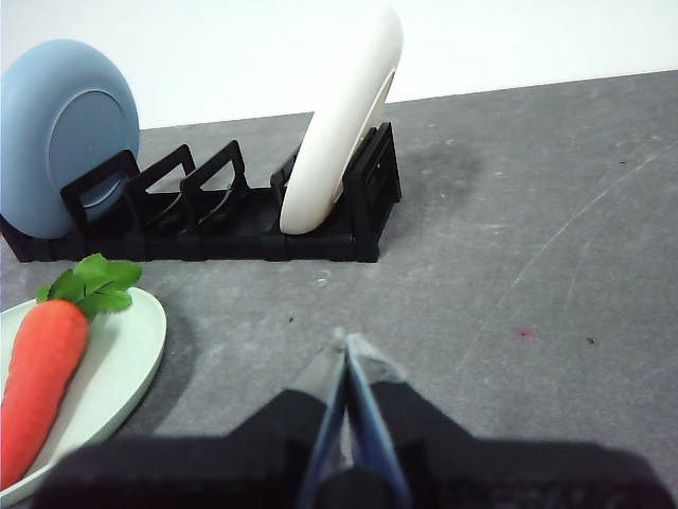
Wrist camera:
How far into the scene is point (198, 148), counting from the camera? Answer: 74.7 cm
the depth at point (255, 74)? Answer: 80.0 cm
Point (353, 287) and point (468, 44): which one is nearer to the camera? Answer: Point (353, 287)
